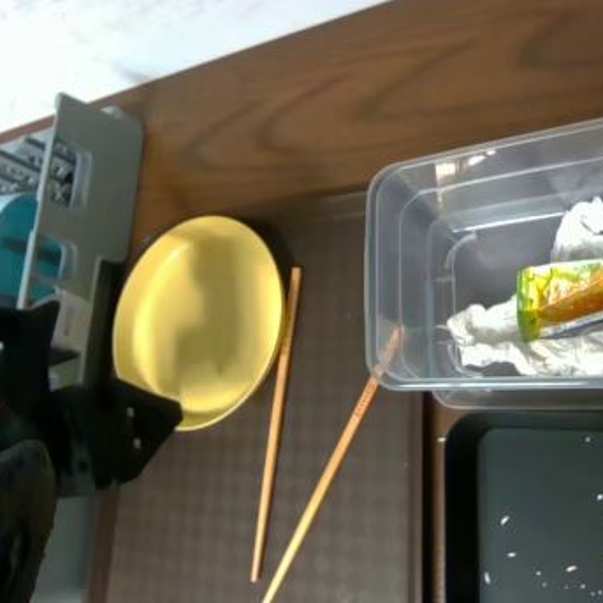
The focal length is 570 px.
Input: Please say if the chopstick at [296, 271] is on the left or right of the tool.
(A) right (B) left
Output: (B)
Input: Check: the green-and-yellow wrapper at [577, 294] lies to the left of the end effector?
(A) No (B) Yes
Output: (A)
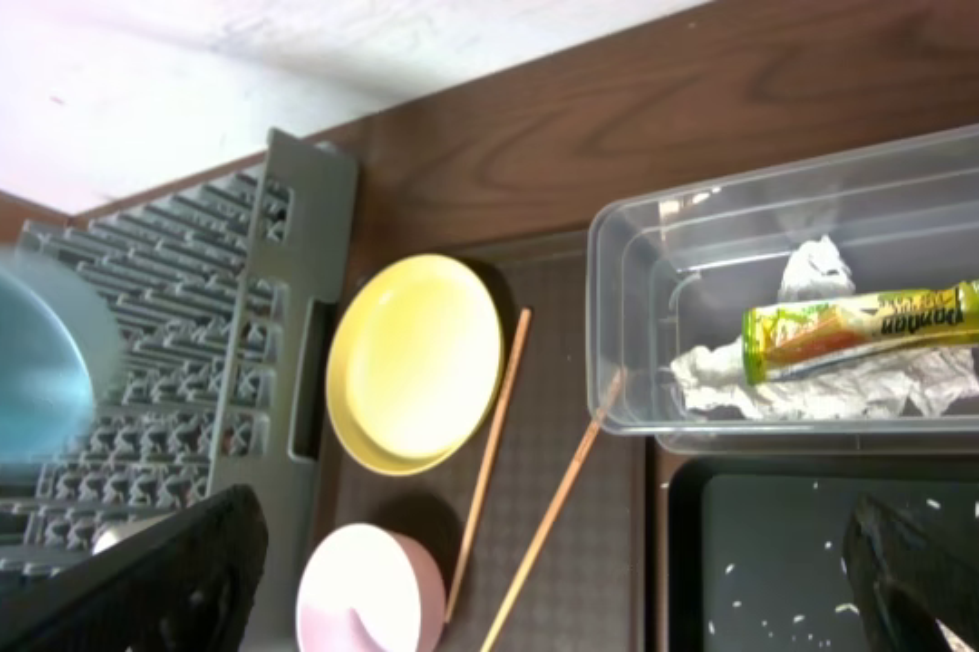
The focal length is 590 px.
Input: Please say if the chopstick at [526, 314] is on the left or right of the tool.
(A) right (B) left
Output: (B)
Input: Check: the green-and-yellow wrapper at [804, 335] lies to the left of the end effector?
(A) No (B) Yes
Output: (A)
